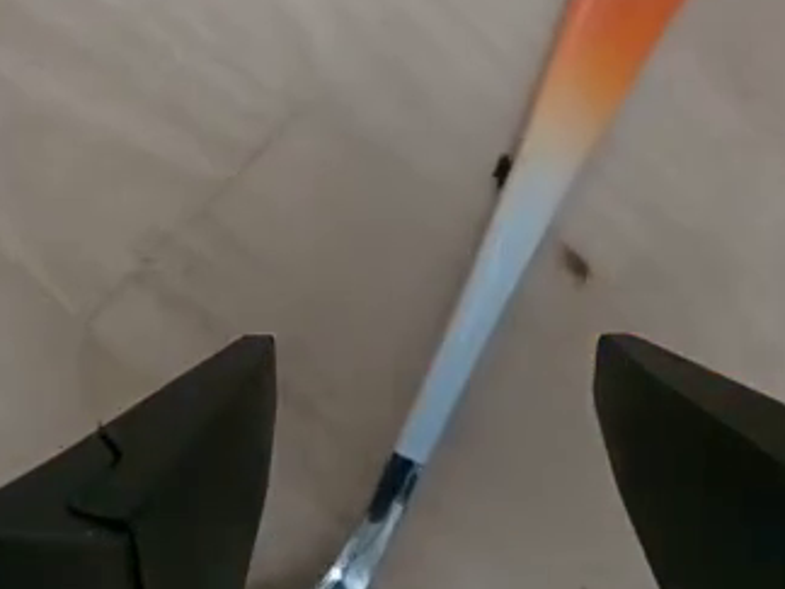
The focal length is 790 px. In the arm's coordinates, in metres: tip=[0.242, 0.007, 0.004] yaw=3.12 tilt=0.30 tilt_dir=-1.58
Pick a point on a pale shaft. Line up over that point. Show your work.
Pale shaft: at (488, 313)
Where the gripper would land: (426, 343)
Gap right in the picture ≈ 0.010 m
Gap up in the picture ≈ 0.005 m
Picture right, in the arm's axes = (cos(yaw), sin(yaw)) = (cos(3.12), sin(3.12)) = (-1.000, 0.022)
Picture up, in the arm's axes = (-sin(yaw), cos(yaw)) = (-0.022, -1.000)
Move = gap right × picture right + gap up × picture up = 0.010 × (-1.000, 0.022) + 0.005 × (-0.022, -1.000) = (-0.010, -0.005) m
Target = tip + move = (0.242, 0.007) + (-0.010, -0.005) = (0.232, 0.002) m
Length of the move = √((-0.010)² + (-0.005)²) = 0.011 m
Lined up before moving (within 0.02 m)? 0.011 < 0.02, so yes
